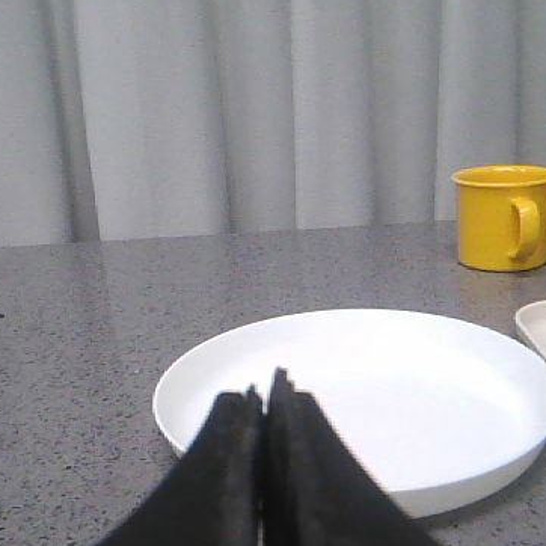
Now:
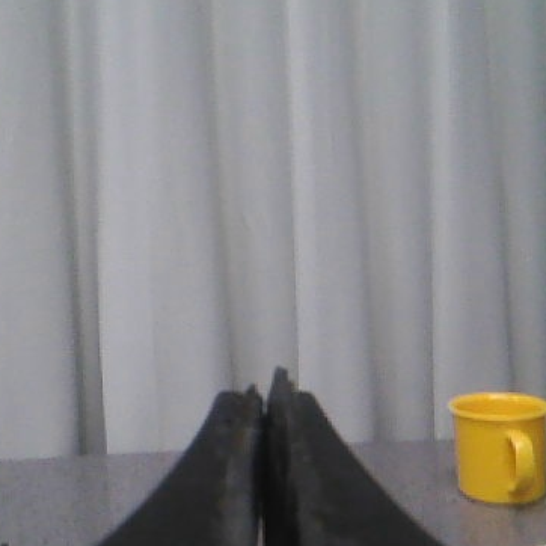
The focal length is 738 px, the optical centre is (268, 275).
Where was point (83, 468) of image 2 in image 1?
[77, 252]
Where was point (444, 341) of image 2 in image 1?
[449, 118]
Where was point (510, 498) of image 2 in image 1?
[510, 264]
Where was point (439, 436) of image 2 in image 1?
[440, 216]
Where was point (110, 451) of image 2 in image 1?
[104, 236]
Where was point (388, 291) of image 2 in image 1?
[392, 65]
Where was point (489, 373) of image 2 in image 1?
[495, 152]
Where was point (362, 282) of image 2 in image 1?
[364, 54]
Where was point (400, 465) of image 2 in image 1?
[399, 243]
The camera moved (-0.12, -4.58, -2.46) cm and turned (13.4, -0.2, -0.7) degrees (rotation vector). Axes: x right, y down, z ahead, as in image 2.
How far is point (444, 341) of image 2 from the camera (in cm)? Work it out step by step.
In image 1: (449, 118)
Lens distortion: small
With the camera's turn undone = (449, 118) rotated by (-13.4, 0.2, 0.7) degrees = (449, 295)
Parallax in y = 295 − 341 = -46 px
Pixels from centre = 295 − 275 = 20 px
Depth = (focal length × move down − pixels from centre × move ahead) / parallax = (738 × (-4.58) − 20 × (-2.46)) / (-46) = (-3380.04 − (-49.2)) / (-46) = -3330.84 / (-46) = 72.4 cm
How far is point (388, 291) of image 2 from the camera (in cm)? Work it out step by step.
In image 1: (392, 65)
Lens distortion: small
With the camera's turn undone = (392, 65) rotated by (-13.4, 0.2, 0.7) degrees = (391, 244)
Parallax in y = 244 − 291 = -47 px
Pixels from centre = 244 − 275 = -31 px
Depth = (focal length × move down − pixels from centre × move ahead) / parallax = (738 × (-4.58) − (-31) × (-2.46)) / (-47) = (-3380.04 − 76.26) / (-47) = -3456.3 / (-47) = 73.5 cm
